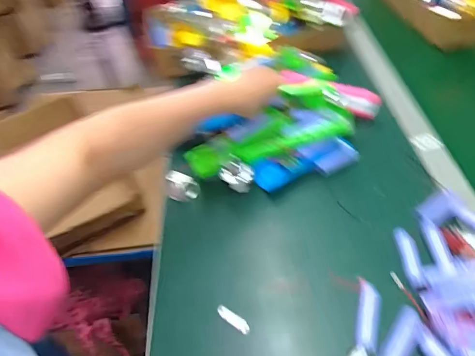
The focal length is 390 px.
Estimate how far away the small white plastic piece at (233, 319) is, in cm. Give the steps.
Endpoints: (217, 307), (249, 331)
Physical span ≈ 4.6 cm
Apparent span = √((249 - 217)² + (331 - 307)²) = 40 px
Distance from the camera = focal length × physical span / apparent span = 390 × 4.6 / 40 = 44.8 cm
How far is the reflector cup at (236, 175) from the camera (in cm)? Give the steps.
Endpoints: (218, 175), (254, 175)
Physical span ≈ 5.2 cm
Apparent span = 254 - 218 = 36 px
Distance from the camera = focal length × physical span / apparent span = 390 × 5.2 / 36 = 56.3 cm
